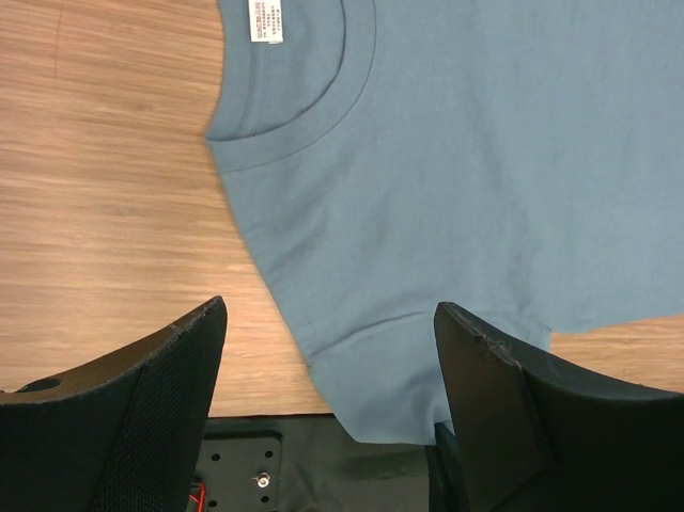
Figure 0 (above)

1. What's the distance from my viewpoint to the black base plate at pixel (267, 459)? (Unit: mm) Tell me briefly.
Roughly 332mm.
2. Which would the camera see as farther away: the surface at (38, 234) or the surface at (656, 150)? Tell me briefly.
The surface at (656, 150) is further away.
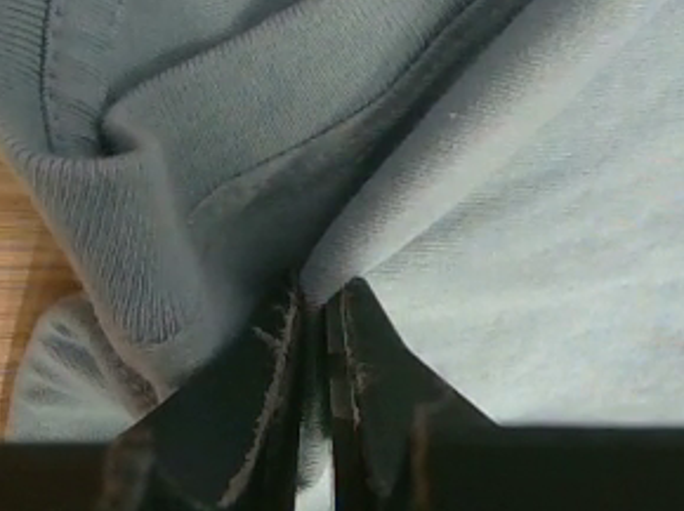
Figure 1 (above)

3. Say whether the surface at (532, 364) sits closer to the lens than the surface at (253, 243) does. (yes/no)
No
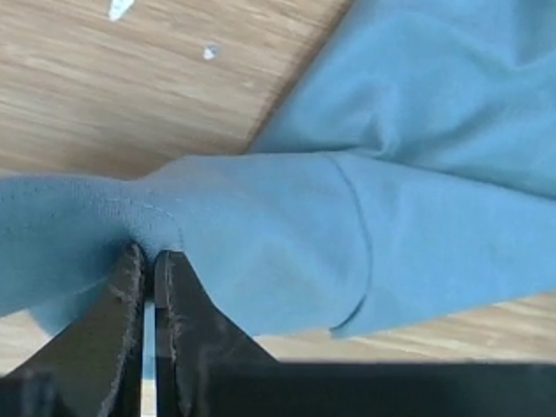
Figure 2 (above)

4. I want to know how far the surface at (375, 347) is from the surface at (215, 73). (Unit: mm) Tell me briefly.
Straight line: 164mm.
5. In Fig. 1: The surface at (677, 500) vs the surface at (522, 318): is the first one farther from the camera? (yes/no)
No
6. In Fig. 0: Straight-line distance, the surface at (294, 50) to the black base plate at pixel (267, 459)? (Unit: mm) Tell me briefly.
Around 307mm, point to point.
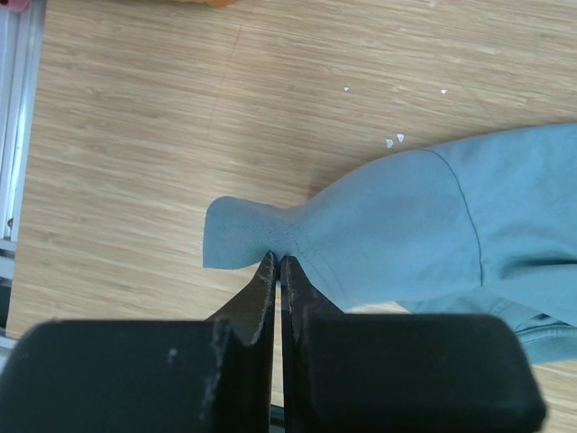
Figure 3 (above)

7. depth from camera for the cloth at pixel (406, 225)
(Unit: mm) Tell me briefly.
270mm, roughly.
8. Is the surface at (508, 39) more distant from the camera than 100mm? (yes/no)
Yes
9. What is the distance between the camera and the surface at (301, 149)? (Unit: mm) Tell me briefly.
Roughly 309mm.
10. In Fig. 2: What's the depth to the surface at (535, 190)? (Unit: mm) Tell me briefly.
Close to 395mm.
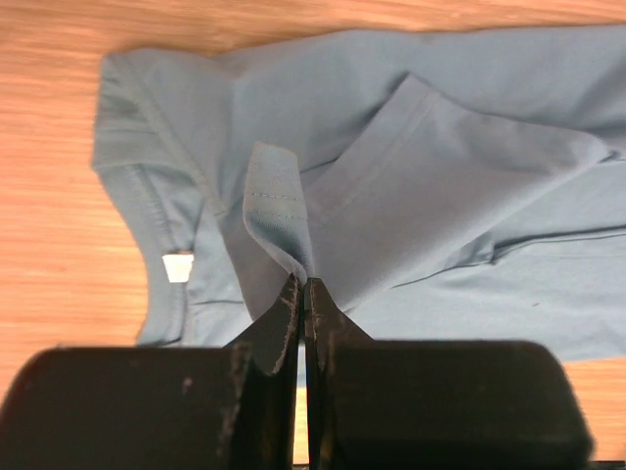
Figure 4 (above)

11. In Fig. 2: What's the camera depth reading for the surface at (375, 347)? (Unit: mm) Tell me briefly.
Around 370mm.
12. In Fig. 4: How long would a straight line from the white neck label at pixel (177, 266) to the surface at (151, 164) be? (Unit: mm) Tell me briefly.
Around 77mm, point to point.
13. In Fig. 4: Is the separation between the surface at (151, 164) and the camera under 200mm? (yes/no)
No
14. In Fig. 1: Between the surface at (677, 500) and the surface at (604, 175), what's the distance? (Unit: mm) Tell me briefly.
About 132mm apart.
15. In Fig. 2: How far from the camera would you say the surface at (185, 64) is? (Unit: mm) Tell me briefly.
Around 311mm.
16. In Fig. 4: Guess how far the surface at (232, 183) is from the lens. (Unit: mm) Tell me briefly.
Roughly 248mm.
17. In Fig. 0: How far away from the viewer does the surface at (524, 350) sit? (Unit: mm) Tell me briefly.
Somewhere near 97mm.
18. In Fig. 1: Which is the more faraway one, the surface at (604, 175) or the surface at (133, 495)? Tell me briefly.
The surface at (604, 175) is further.
